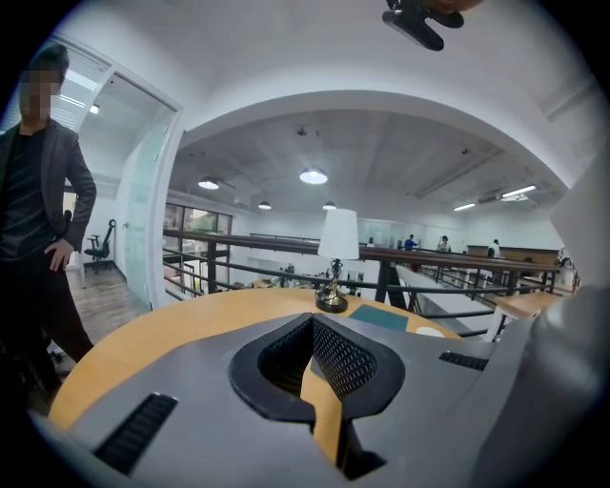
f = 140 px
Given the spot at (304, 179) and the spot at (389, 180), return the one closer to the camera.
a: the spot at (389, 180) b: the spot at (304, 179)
b: the spot at (304, 179)
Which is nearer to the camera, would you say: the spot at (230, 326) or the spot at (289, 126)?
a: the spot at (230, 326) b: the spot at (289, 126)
a: the spot at (230, 326)
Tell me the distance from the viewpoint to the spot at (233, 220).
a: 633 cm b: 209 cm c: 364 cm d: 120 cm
a: 633 cm
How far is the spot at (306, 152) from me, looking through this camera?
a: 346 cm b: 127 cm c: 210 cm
a: 346 cm
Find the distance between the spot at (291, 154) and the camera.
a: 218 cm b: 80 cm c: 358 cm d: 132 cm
c: 358 cm
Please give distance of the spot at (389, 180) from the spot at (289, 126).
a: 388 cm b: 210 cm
a: 388 cm
